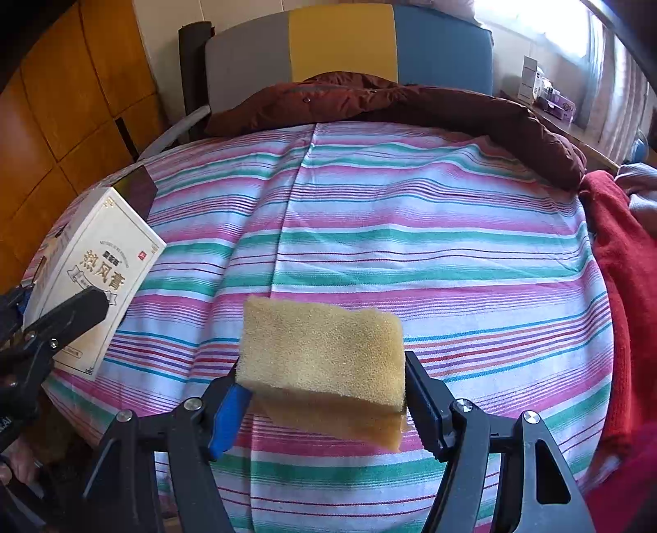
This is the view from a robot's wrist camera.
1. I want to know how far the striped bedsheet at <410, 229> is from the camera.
21.4 cm or so.
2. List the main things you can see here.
Bed, sheet, sponge-like block, printed box, headboard, brown and red fabrics, curtain, black gripper
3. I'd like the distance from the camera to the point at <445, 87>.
Estimated at 29.5 cm.
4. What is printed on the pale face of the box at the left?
It has gold Chinese characters and decorative line artwork on a cream background.
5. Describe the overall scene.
A gripper is reaching over a bed, with a yellow sponge-like block between its black fingers. A box rests on the left side of the bed, and dark brown and red fabrics lie around the edges. Behind the bed are a multicoloured headboard and a bright window with a curtain.
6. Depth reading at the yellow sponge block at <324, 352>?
The yellow sponge block at <324, 352> sits about 9.2 cm away.
